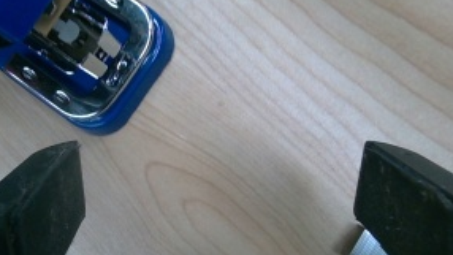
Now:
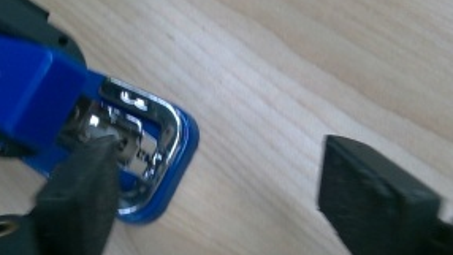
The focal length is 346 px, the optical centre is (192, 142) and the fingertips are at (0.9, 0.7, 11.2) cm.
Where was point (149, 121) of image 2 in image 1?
[118, 19]
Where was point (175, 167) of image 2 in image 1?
[142, 75]
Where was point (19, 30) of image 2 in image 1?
out of view
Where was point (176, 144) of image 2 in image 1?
[145, 52]
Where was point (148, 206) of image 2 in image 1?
[111, 112]
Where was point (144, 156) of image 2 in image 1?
[106, 57]
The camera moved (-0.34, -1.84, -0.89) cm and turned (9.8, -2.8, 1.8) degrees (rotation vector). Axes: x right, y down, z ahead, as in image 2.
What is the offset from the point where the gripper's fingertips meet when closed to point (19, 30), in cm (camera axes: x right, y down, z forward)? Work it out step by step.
In image 1: out of view, so can't triangulate
Estimated depth: about 9.8 cm
Right of the camera = (x - centre x) * depth / focal length = (19 - 192) * 9.8 / 346 = -4.9 cm
Down from the camera = (y - centre y) * depth / focal length = (30 - 142) * 9.8 / 346 = -3.2 cm
Offset = (right, down, depth) - fingertips = (-4.9, -3.2, 9.8) - (0.9, 0.7, 11.2) = (-5.8, -3.9, -1.4) cm
Between the fingers? no
